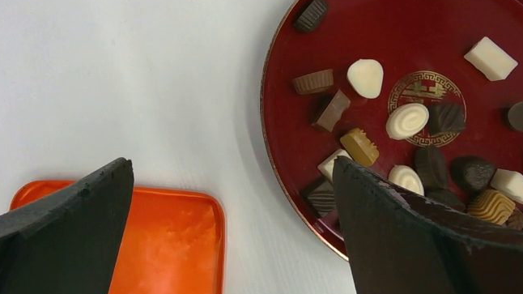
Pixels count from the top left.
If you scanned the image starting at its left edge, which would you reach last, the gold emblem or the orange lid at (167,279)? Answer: The gold emblem.
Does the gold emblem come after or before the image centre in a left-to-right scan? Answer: After.
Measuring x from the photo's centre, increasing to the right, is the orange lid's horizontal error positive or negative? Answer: Negative.
